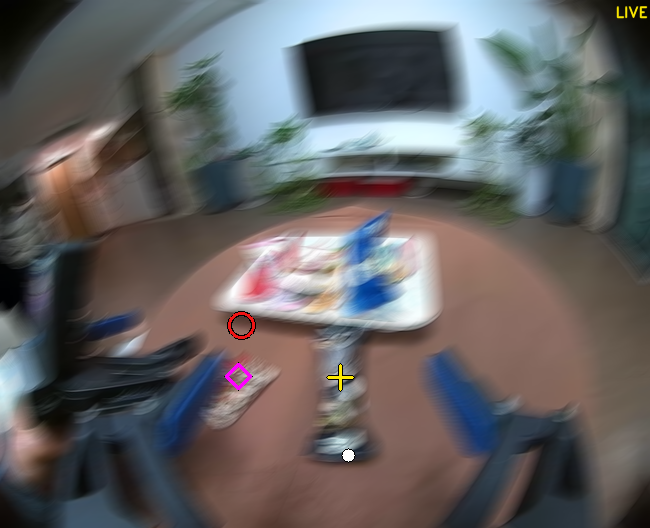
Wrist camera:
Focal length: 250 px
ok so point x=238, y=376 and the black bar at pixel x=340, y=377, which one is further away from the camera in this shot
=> Point x=238, y=376.
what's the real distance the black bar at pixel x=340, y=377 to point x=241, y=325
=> ~16.7 cm.
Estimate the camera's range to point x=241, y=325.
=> ~30.7 cm.
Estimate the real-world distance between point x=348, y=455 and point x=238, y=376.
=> ~14.2 cm.
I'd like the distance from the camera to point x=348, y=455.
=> ~14.9 cm.
